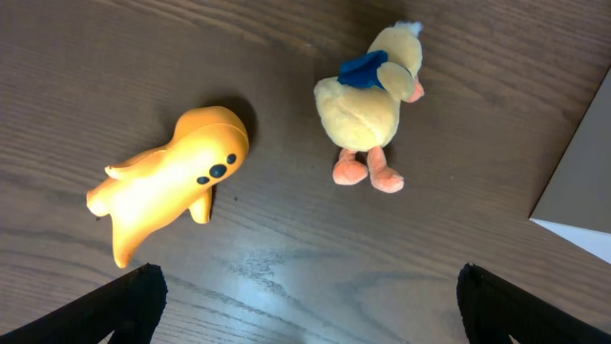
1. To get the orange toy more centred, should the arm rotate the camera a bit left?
yes
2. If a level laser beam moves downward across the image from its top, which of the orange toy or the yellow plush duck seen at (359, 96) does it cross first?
the yellow plush duck
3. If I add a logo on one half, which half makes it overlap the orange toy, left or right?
left
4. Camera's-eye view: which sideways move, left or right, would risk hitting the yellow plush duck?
right
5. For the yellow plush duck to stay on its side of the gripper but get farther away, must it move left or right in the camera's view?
right
